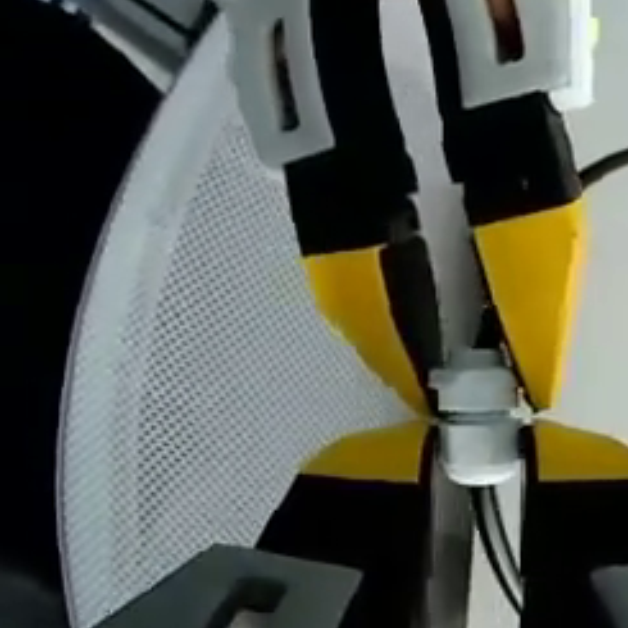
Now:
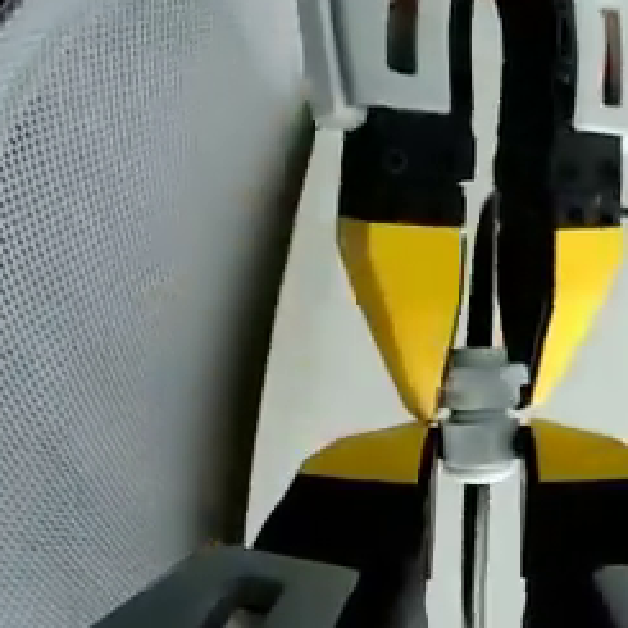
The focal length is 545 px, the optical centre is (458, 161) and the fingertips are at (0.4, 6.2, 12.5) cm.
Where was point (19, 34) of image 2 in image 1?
[172, 129]
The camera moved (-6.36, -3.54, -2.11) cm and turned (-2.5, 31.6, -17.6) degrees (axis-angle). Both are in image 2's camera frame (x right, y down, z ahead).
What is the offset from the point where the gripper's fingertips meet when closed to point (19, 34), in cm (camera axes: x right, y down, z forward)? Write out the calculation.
Match in image 1: (172, 129)
Lens distortion: too large to triangulate
Depth ~ 15.5 cm
Right of the camera ~ -17.0 cm
Down from the camera ~ -4.9 cm
From the fingertips = (right, down, depth) - fingertips = (-17.0, -4.9, 15.5) - (0.4, 6.2, 12.5) = (-17.4, -11.1, 3.0) cm
Is that point where the fingertips would close? no
